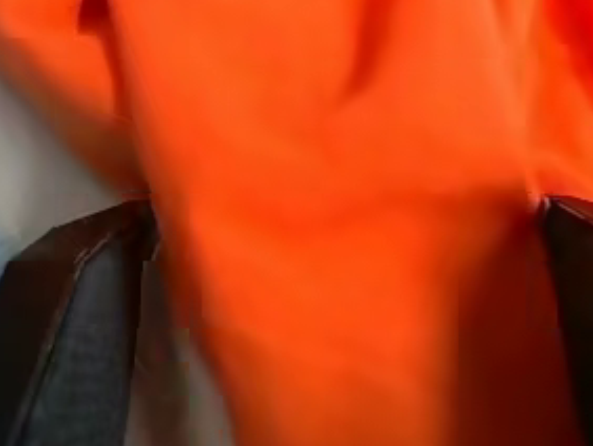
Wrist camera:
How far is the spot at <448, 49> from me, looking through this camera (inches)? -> approx. 3.9 in
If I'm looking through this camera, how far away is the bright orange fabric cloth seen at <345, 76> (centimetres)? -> approx. 9.5 cm
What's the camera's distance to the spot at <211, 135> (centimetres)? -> approx. 8.9 cm
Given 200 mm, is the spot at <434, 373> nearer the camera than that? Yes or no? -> yes
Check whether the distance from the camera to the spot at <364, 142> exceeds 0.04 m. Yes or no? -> yes
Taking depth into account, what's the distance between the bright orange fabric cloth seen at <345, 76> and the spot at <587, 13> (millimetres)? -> approx. 41 mm
